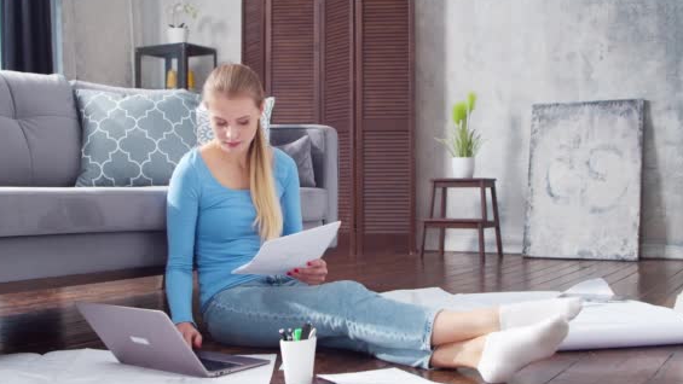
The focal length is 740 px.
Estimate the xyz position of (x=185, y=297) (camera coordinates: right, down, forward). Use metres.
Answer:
(-0.36, 0.24, 1.71)

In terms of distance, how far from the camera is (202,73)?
19.1 feet

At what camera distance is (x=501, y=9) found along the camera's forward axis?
473 centimetres

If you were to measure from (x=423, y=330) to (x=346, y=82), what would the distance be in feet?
11.6

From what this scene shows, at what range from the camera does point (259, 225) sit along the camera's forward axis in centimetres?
185

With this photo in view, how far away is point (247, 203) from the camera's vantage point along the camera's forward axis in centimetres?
187

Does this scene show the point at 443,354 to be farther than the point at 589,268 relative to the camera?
No

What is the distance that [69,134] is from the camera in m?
2.69

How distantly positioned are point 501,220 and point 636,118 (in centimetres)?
101

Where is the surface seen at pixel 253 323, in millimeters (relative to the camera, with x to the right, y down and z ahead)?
(-203, 302, 1712)

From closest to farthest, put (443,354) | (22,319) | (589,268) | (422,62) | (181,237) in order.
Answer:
(443,354) < (181,237) < (22,319) < (589,268) < (422,62)

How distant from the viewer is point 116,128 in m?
2.68

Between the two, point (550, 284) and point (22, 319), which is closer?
point (22, 319)

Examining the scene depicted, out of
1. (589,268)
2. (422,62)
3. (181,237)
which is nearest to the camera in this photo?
(181,237)

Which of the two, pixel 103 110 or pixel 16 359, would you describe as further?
pixel 103 110

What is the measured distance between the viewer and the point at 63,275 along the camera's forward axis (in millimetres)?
1970

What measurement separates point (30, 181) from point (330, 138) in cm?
116

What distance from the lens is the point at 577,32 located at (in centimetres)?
450

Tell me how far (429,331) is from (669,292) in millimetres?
1689

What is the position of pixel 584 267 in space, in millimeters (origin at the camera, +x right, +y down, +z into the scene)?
(1245, 387, 3824)

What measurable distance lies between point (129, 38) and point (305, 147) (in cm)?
346

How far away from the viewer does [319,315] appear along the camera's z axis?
5.29ft

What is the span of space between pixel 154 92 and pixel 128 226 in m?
0.96
